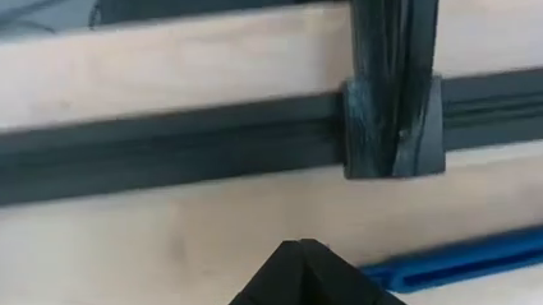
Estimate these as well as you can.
1. If I drew a straight line from the spot at (114, 59) to the black frame rail near (109, 156), how long would it be?
1.2 inches or so.
2. How far is the black frame rail near (109, 156) from me, looking through this camera?
That's 4.4 inches.
3. Distance from the spot at (194, 75) to the spot at (5, 50)?
Just about 2.2 inches.
4. what depth is the spot at (67, 230) at
4.9 inches.
5. What is the distance between the camera and the spot at (194, 75)?
Somewhere near 5.0 inches.
6. Compute the norm of the vector from the spot at (458, 300) to the spot at (162, 283).
About 3.8 inches, straight-line.
7. If I drew a straight line from the spot at (109, 211) to the spot at (67, 230), how long would it be?
0.6 inches or so.
8. How far away from the viewer does the spot at (162, 283) sit?
That's 5.0 inches.
